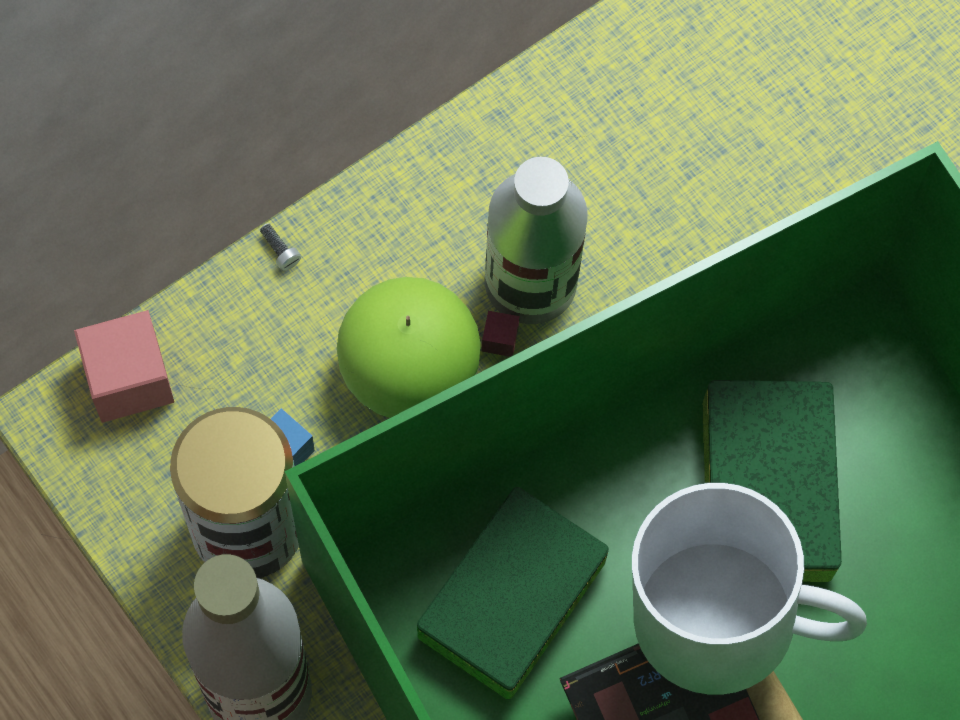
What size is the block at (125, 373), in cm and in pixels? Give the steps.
Real size ≈ 5.8 cm
Endpoints: (111, 320), (136, 412)
Apparent size = sqrt((136 - 111)^2 + (412 - 320)^2) = 95 px
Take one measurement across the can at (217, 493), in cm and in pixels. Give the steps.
Real size ≈ 5.9 cm
Endpoints: (177, 496), (287, 490)
Apparent size = sqrt((287 - 177)^2 + (496 - 490)^2) = 110 px
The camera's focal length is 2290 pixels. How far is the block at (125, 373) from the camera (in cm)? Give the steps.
Depth = focal length * real size / apparent size = 2290 * 5.8 / 95 = 139.8 cm
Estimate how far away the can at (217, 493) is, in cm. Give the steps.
Depth = focal length * real size / apparent size = 2290 * 5.9 / 110 = 122.8 cm
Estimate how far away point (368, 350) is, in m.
1.306
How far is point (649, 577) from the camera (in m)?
1.260
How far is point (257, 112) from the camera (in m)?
1.953
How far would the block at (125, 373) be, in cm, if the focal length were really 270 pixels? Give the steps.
Depth = focal length * real size / apparent size = 270 * 5.8 / 95 = 16.5 cm
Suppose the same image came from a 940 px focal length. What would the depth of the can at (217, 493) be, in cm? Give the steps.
Depth = focal length * real size / apparent size = 940 * 5.9 / 110 = 50.4 cm
